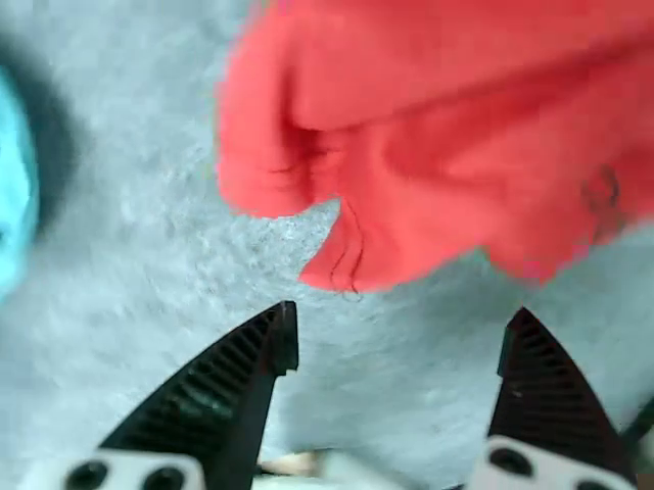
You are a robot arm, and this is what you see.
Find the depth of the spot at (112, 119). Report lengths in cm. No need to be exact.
15 centimeters

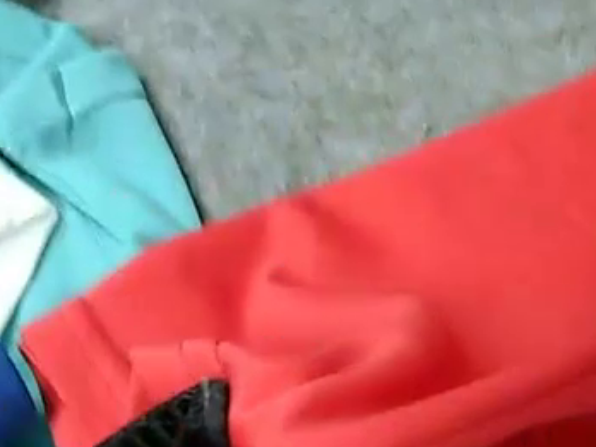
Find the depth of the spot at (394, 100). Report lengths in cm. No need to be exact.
24 centimeters

